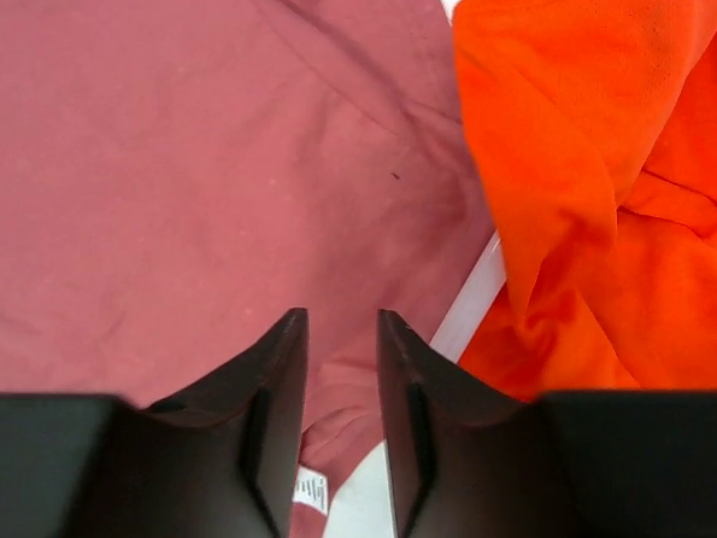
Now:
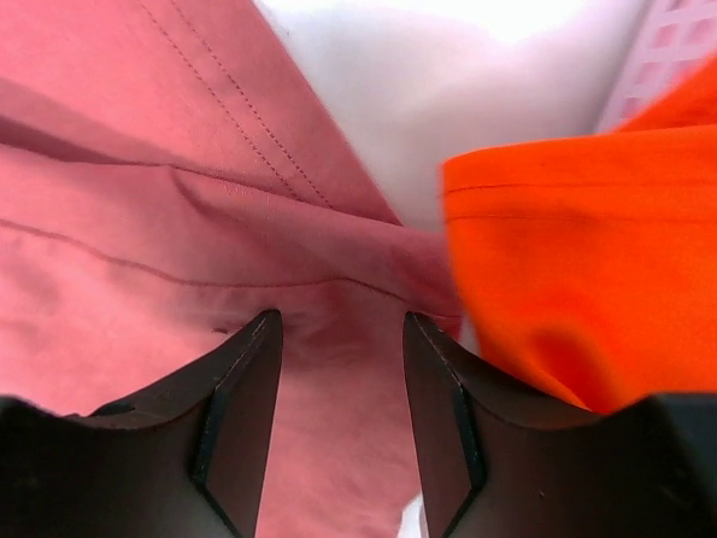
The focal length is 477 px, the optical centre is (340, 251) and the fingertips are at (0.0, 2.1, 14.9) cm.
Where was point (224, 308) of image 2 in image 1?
[397, 156]
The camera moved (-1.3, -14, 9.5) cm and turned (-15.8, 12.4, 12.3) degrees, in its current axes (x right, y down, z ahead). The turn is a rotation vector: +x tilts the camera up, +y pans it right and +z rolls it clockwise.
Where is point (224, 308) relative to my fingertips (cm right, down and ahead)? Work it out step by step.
In image 1: (397, 156)
Lens distortion: small
Corrected for the turn = (397, 156) rotated by (15.8, -12.4, -12.3) degrees = (255, 8)
Parallax in y = 8 - 308 = -300 px
Pixels from centre = 8 - 251 = -243 px
Depth = (focal length * move down - pixels from centre * move ahead) / parallax = (477 * (-14) - (-243) * 9.5) / (-300) = (-6678 - (-2308.5)) / (-300) = -4369.5 / (-300) = 14.6 cm
Right of the camera = (x - centre x) * depth / focal length = (224 - 340) * 14.6 / 477 = -3.6 cm
Down from the camera = (y - centre y) * depth / focal length = (308 - 251) * 14.6 / 477 = 1.7 cm
Offset = (right, down, depth) - fingertips = (-3.6, 1.7, 14.6) - (0.0, 2.1, 14.9) = (-3.6, -0.4, -0.3) cm
Is that point where the fingertips would close? maybe
